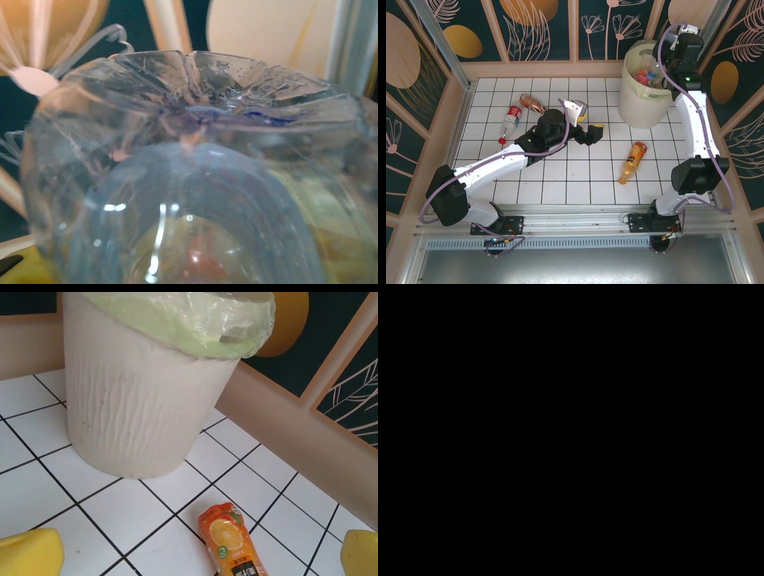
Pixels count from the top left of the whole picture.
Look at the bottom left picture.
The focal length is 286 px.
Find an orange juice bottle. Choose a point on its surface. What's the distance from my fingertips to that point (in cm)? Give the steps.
Where the fingertips would meet: pixel (202, 543), depth ≈ 9.4 cm
Orange juice bottle: pixel (238, 560), depth ≈ 34.8 cm
Ahead = object depth - fingertip depth = 34.8 - 9.4 = 25.4 cm
Right of the fingertips ≈ 4.8 cm
Down from the fingertips ≈ 11.5 cm
Total distance = √(ahead² + right² + down²) = √(25.4² + 4.8² + 11.5²) = 28.3 cm
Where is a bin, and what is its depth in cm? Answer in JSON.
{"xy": [134, 395], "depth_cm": 33.3}
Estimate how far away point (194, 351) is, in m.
0.289
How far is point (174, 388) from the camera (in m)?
0.332
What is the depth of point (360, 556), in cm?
8.5
